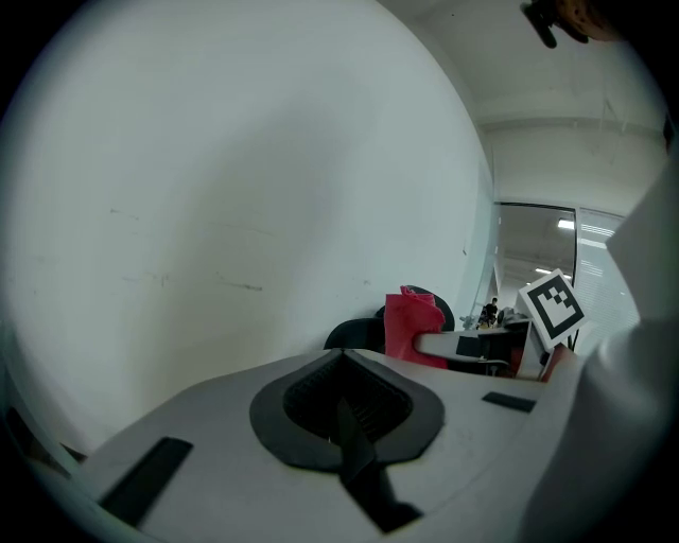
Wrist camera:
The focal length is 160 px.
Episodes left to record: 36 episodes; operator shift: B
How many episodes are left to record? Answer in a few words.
36 episodes
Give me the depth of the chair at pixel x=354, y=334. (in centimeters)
Close to 33.3 cm.
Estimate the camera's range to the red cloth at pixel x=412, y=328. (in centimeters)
18.1 cm.
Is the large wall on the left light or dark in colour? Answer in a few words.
Light in colour
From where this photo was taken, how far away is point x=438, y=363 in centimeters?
It's about 15.3 cm away.
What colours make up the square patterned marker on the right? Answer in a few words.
Black and white
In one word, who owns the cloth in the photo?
Unknown; the photo can't show that.
